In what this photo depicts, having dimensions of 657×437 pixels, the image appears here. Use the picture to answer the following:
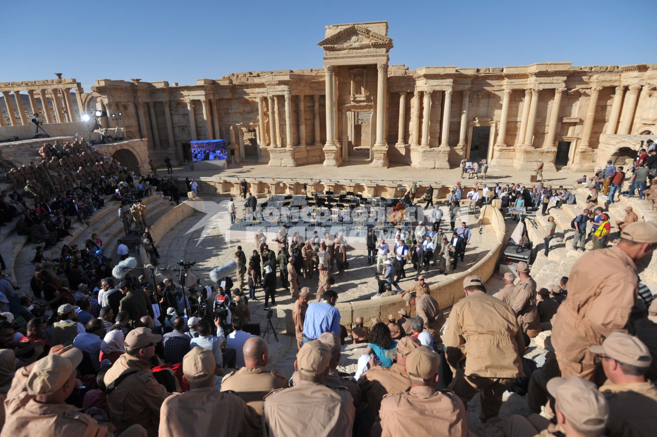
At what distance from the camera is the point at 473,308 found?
378 cm

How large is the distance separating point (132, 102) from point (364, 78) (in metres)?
19.1

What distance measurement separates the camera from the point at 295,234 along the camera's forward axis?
40.8 feet

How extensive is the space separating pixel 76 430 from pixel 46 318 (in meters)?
5.68

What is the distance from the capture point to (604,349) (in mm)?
2575

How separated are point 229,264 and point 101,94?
28.2 meters

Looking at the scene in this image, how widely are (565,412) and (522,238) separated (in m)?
11.8

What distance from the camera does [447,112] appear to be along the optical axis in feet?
83.5

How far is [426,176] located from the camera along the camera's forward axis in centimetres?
2424

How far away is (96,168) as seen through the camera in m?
19.8

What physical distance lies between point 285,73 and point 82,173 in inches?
659

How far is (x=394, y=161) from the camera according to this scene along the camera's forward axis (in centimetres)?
2849

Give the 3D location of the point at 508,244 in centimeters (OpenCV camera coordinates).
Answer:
(652, 93, 1329)

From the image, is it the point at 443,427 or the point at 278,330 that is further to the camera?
the point at 278,330

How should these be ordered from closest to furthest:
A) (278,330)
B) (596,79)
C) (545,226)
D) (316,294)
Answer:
(278,330), (316,294), (545,226), (596,79)

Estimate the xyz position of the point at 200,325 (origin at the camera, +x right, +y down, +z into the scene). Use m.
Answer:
(-1.73, 1.44, 4.85)

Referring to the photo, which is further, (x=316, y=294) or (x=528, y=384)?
(x=316, y=294)

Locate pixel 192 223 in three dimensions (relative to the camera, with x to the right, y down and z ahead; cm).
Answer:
(-719, 29, 1917)

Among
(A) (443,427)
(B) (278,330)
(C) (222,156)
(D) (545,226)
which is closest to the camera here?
(A) (443,427)

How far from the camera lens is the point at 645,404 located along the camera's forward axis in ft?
7.87

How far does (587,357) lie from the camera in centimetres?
309

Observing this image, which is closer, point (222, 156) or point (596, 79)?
point (596, 79)

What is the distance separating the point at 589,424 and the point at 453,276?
29.9 ft
